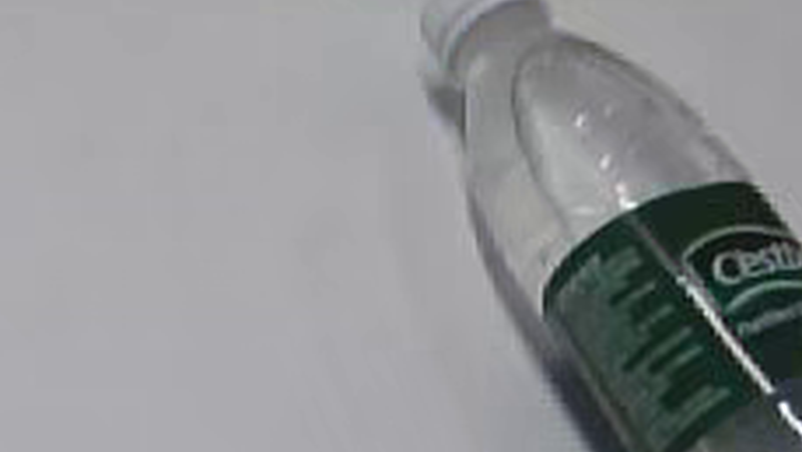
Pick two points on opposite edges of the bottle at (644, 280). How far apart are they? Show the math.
Physical size ≈ 5.6 cm
Opposite edges: (558, 338), (765, 200)
Apparent size = √((765 - 558)² + (338 - 200)²) = 249 px
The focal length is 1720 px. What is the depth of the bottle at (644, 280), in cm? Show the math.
Depth = focal length · physical size / apparent size = 1720 · 5.6 / 249 = 38.7 cm
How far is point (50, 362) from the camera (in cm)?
41.4
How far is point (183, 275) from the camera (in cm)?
43.2
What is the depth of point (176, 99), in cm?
46.9
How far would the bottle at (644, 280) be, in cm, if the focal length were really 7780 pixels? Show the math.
Depth = focal length · physical size / apparent size = 7780 · 5.6 / 249 = 175.0 cm
